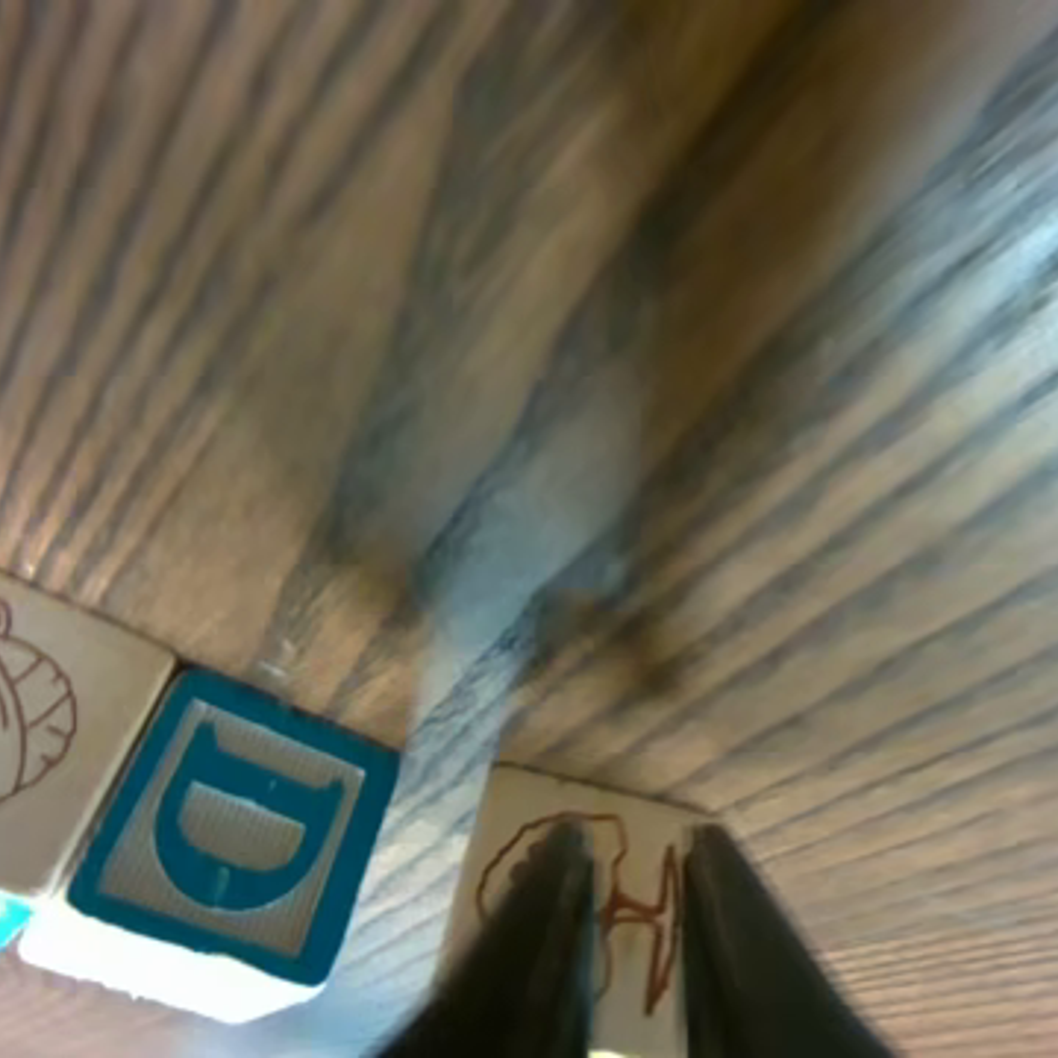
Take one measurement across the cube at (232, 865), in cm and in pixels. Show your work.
True size ≈ 2.9 cm
Opposite edges: (106, 810), (349, 917)
Size in pixels = sqrt((349 - 106)^2 + (917 - 810)^2) = 266 px
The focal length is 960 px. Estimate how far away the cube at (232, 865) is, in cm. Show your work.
Depth = focal length * true size / size in pixels = 960 * 2.9 / 266 = 10.5 cm
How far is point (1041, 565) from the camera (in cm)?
7.9
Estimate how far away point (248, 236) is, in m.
0.066
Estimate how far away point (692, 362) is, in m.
0.068
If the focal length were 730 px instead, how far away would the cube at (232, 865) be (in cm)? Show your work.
Depth = focal length * true size / size in pixels = 730 * 2.9 / 266 = 8.0 cm
